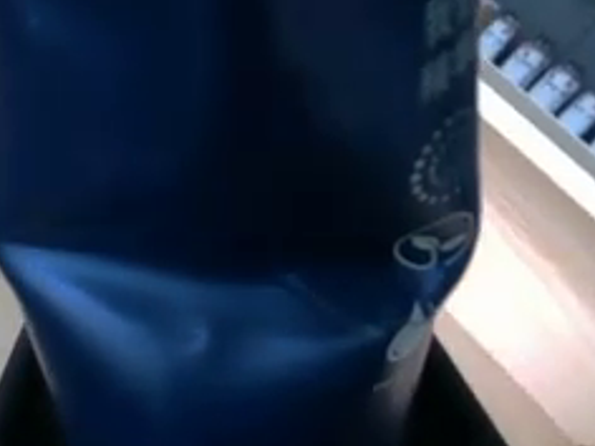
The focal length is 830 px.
(1) Judging from the image, how far is the surface at x=528, y=301 from the surface at x=545, y=215? Reply in plain English.
Solution: The Euclidean distance from the surface at x=528, y=301 to the surface at x=545, y=215 measures 73 mm.
(2) In the actual world, the surface at x=487, y=376 is how far from the surface at x=568, y=278? Reply in plain English.
Solution: In the real scene, the surface at x=487, y=376 and the surface at x=568, y=278 are separated by 102 mm, point to point.
(3) How far is the surface at x=568, y=278 from where the picture was taken? Reply in plain English.
Solution: The camera's distance to the surface at x=568, y=278 comes out to 717 mm.
(4) Camera-to-surface at x=487, y=376 range? Reply in plain English.
Solution: In camera coordinates, the surface at x=487, y=376 has a depth of 715 mm.
(5) what is distance of the surface at x=545, y=215 to the camera
Reply in plain English.
Solution: The camera's distance to the surface at x=545, y=215 comes out to 721 mm.
(6) Distance of the surface at x=528, y=301 from the lens? Reply in plain English.
Solution: In camera coordinates, the surface at x=528, y=301 has a depth of 733 mm.
